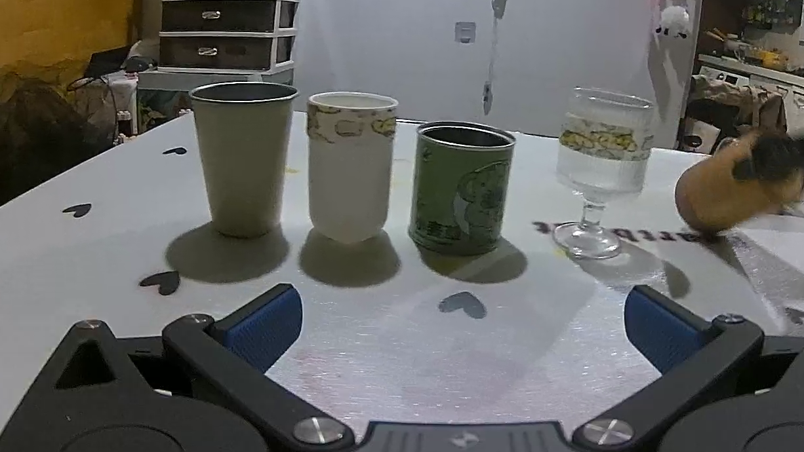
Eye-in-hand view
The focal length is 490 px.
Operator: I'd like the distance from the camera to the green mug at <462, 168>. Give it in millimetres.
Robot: Close to 328 millimetres.
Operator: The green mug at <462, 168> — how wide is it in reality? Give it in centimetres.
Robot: 6.6 centimetres or so.
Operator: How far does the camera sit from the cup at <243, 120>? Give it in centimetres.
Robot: 29.5 centimetres.
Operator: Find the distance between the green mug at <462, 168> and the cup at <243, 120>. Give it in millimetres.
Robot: I'd say 149 millimetres.
